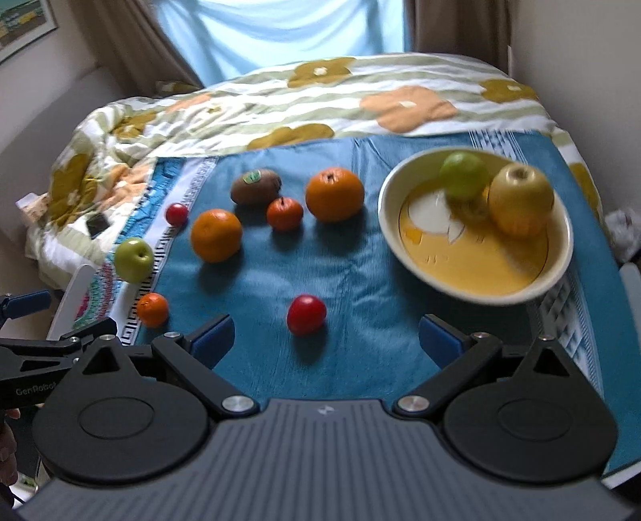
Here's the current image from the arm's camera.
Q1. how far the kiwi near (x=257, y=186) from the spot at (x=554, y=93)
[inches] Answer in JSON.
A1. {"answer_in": 47.4}

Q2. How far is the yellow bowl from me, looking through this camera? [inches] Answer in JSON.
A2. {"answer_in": 8.5}

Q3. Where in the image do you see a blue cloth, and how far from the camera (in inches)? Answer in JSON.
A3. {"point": [361, 281], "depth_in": 10.6}

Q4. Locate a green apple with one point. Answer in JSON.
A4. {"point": [134, 259]}

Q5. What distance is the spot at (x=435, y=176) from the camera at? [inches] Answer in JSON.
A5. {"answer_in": 12.9}

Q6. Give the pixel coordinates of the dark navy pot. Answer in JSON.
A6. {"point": null}

